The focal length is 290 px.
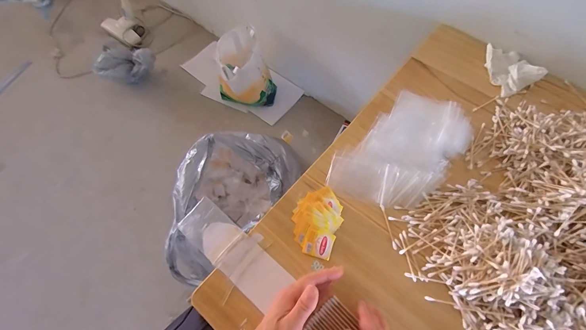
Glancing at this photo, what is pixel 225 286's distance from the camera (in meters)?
0.440

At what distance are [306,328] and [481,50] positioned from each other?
69.1cm

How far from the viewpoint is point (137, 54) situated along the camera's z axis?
2.142m

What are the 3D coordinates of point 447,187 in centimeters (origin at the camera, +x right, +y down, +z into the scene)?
(27.1, 3.9, 50.0)

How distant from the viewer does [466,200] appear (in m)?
0.490

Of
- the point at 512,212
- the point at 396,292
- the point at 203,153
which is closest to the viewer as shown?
the point at 396,292

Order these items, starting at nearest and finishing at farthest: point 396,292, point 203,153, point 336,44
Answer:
point 396,292 < point 203,153 < point 336,44

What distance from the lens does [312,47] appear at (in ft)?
4.615

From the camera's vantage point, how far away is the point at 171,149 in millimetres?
1797

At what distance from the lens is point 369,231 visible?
0.486 m

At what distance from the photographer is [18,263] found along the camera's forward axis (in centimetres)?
131.8

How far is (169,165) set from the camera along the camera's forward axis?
172.3 centimetres

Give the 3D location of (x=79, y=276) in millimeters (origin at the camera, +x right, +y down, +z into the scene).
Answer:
(-987, 516, 1323)

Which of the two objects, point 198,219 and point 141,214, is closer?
point 198,219

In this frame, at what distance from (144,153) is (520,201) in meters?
1.947

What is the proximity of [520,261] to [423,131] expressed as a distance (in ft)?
0.793

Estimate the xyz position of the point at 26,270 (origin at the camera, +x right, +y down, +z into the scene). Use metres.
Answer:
(-1.236, 0.489, 1.328)

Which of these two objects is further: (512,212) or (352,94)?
(352,94)

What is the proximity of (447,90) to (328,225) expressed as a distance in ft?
1.359

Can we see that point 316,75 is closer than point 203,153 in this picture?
No

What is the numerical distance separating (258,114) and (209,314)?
4.169 ft

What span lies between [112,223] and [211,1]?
5.185 feet

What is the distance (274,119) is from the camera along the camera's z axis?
1558 mm
